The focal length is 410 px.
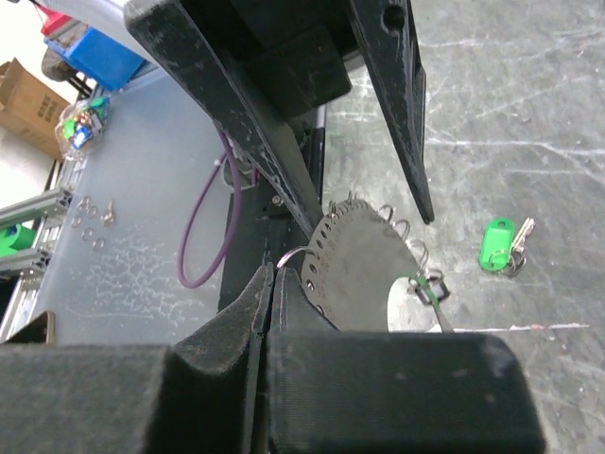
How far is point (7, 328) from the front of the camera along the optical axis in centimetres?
65.9

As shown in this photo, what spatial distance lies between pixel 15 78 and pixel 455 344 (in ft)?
9.267

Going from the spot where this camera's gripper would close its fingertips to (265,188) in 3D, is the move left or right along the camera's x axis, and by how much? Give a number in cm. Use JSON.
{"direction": "left", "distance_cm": 3.7}

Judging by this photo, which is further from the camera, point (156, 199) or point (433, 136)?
point (156, 199)

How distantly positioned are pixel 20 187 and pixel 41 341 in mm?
2284

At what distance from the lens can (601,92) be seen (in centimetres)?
36.3

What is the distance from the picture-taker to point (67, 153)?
31.17 inches

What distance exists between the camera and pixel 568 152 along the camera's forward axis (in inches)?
13.92

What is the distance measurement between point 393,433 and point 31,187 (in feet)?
9.716

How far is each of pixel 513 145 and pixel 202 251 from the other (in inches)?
14.21

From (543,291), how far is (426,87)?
25.3 cm

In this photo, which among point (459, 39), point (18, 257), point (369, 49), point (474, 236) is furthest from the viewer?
point (18, 257)

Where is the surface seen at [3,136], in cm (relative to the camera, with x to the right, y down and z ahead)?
(-176.4, -53.1, 235.6)

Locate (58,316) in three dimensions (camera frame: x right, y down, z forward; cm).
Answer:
(-36.4, 13.3, 60.0)

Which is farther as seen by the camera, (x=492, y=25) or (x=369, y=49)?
(x=492, y=25)

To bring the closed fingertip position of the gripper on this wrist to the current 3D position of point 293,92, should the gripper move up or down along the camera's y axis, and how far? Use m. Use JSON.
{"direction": "up", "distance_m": 0.082}

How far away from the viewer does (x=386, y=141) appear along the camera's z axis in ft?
1.484

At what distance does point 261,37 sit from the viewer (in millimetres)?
166

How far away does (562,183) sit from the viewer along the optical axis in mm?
345

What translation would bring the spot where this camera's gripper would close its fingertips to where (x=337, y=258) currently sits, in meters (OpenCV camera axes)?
(0.022, -0.006, 0.011)

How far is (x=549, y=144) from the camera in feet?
1.196

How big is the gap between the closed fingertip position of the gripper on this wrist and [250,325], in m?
0.061

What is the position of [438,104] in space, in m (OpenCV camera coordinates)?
(0.145, -0.131, 0.442)

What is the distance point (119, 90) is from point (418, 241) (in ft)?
2.365

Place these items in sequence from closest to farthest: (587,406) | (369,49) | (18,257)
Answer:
(369,49)
(587,406)
(18,257)

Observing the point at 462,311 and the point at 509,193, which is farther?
the point at 509,193

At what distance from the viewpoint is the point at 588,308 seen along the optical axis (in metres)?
0.298
